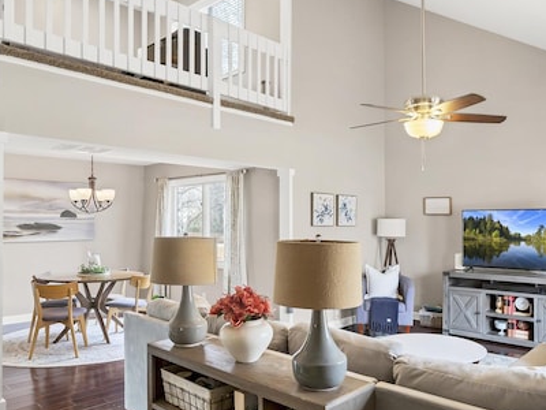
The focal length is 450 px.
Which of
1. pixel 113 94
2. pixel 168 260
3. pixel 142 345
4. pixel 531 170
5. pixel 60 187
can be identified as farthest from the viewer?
pixel 60 187

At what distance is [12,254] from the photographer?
272 inches

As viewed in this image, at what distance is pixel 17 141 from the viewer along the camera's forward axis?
379 cm

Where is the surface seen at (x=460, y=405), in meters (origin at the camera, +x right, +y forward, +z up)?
(0.74, 1.72, -0.79)

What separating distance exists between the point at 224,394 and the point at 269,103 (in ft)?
12.3

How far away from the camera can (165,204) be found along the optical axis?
791 cm

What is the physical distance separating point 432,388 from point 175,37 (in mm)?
4246

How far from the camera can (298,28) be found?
575cm

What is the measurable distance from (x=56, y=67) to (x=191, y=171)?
12.3 ft

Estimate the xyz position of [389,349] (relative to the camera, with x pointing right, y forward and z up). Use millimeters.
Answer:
(567, 2142, -700)

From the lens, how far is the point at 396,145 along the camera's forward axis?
6970 mm

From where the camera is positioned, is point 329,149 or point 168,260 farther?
point 329,149

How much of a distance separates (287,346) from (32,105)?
8.90 feet

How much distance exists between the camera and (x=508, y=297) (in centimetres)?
537

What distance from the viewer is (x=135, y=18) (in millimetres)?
7797

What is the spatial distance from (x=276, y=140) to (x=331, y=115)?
1.15 meters

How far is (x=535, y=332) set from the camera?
16.8 feet

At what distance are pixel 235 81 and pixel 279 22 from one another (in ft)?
3.10

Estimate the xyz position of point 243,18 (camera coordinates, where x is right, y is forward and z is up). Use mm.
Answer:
(-401, 6316, 2548)

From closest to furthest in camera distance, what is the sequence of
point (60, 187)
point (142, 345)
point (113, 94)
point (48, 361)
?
point (142, 345), point (113, 94), point (48, 361), point (60, 187)

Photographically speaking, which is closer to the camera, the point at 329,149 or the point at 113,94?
the point at 113,94

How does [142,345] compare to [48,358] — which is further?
[48,358]

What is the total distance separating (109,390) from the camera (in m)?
3.99
